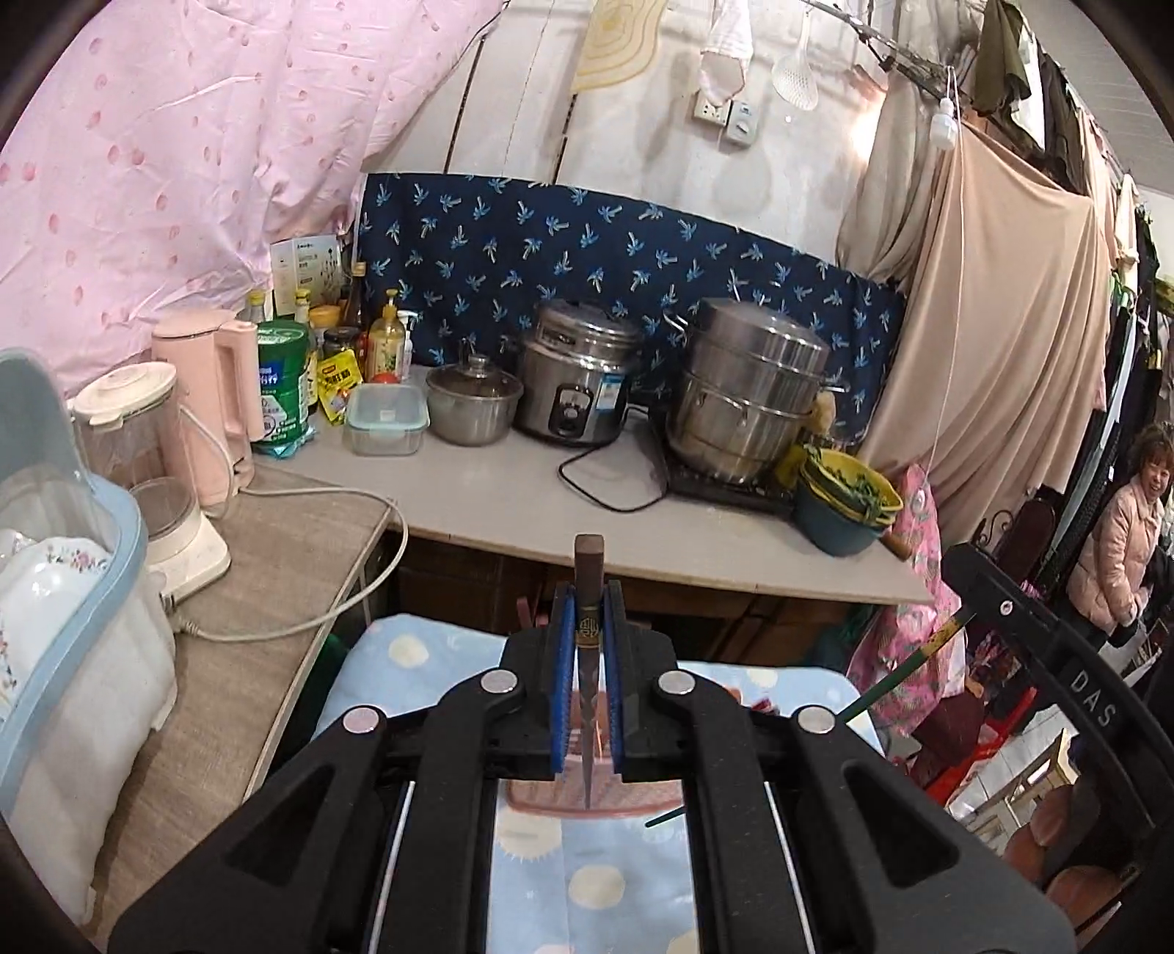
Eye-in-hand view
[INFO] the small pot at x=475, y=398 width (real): 18.3 centimeters.
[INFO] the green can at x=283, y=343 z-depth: 55.0 centimeters.
